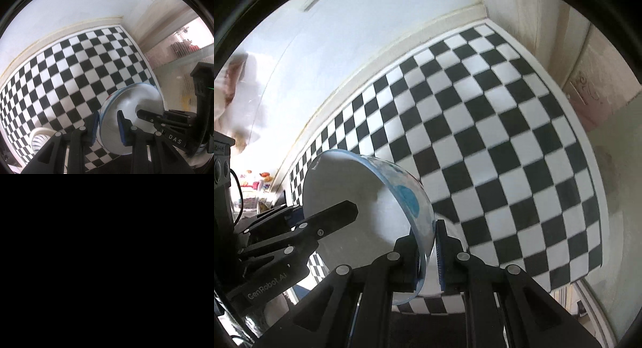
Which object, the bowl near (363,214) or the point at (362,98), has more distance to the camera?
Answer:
the point at (362,98)
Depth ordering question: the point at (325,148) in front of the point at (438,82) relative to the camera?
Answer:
nope
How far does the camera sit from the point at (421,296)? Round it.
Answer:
about 10 in
